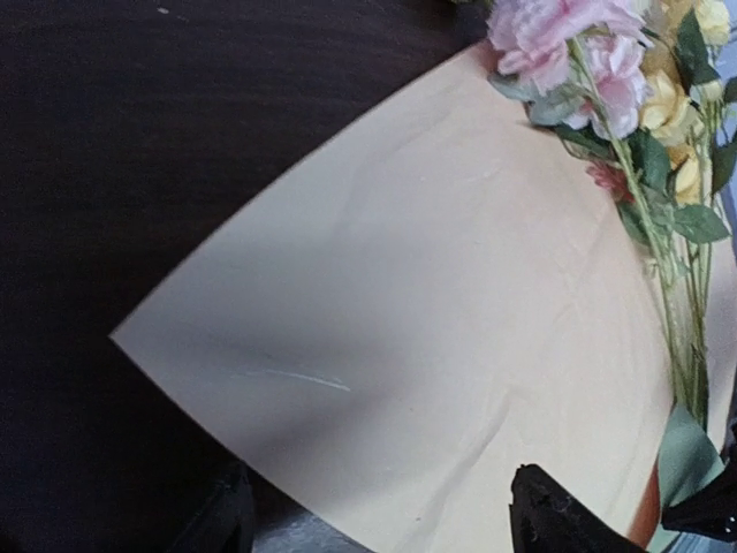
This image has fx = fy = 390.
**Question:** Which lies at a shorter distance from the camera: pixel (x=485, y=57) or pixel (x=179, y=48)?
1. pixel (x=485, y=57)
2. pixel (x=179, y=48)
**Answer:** 2

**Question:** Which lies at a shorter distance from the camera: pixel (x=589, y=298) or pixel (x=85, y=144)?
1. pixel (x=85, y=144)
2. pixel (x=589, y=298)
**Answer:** 1

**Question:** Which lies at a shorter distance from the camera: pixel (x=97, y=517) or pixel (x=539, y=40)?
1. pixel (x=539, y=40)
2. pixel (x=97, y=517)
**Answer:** 2

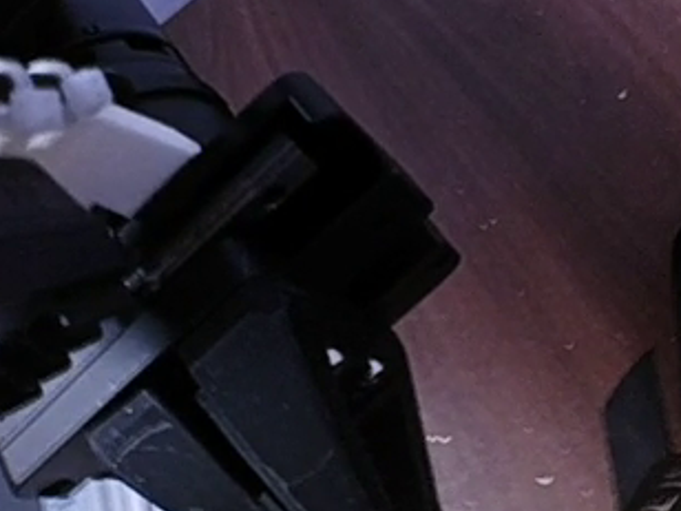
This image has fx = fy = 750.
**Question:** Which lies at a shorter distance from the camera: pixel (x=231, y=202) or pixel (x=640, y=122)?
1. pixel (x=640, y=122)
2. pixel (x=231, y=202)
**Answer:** 2

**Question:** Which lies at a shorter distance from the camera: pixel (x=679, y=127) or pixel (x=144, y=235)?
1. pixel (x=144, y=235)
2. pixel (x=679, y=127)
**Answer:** 1

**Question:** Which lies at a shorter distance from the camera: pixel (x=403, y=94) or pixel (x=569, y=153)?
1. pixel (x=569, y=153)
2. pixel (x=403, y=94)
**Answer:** 1

